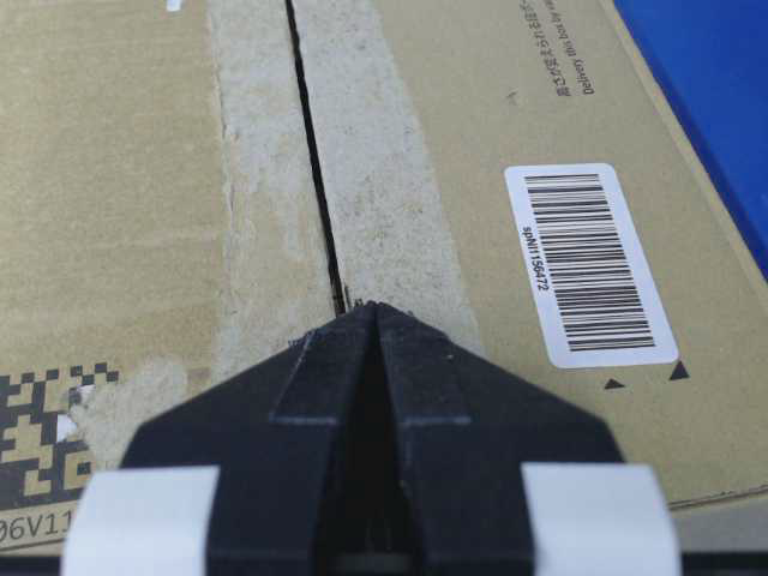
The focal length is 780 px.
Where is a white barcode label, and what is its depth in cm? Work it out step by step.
Location: (588, 265)
Edge pixels: (566, 164), (615, 365)
Size in pixels = sqrt((615 - 566)^2 + (365 - 164)^2) = 207 px
Actual size: about 4.9 cm
Depth = focal length * actual size / size in pixels = 780 * 4.9 / 207 = 18.5 cm
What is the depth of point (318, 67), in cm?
20.1
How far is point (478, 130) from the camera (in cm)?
19.0
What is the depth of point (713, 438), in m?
0.17
